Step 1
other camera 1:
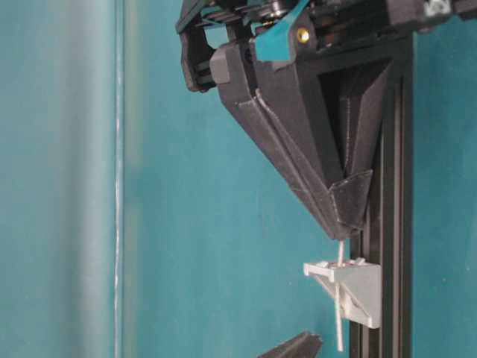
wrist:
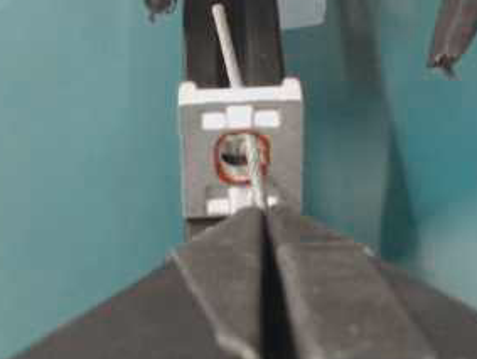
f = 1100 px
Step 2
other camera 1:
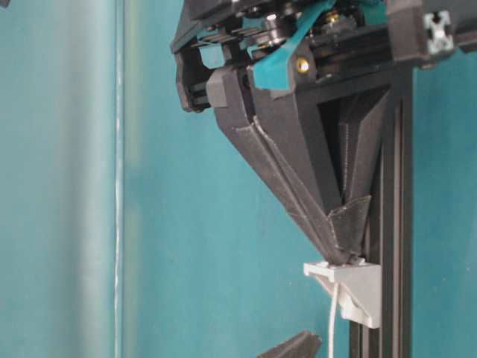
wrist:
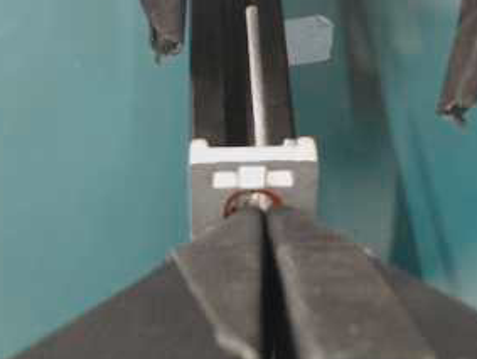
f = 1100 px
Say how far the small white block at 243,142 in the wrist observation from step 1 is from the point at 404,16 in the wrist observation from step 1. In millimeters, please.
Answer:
121 mm
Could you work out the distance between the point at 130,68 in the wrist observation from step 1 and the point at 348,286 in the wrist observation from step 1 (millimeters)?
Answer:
166 mm
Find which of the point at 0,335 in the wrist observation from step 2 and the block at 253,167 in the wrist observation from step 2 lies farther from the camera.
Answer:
the point at 0,335 in the wrist observation from step 2
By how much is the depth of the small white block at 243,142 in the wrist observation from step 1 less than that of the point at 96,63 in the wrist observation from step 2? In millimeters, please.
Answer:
99 mm
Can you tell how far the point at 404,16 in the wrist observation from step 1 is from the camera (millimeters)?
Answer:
281 mm
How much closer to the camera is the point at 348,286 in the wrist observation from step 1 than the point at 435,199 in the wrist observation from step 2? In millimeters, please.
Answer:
132 mm
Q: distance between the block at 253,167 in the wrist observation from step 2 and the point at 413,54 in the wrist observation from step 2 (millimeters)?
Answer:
116 mm
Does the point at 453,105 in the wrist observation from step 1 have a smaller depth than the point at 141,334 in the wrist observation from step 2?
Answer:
no
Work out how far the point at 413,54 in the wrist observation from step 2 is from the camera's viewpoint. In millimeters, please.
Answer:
277 mm
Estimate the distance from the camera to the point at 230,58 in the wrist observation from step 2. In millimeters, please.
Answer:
220 mm
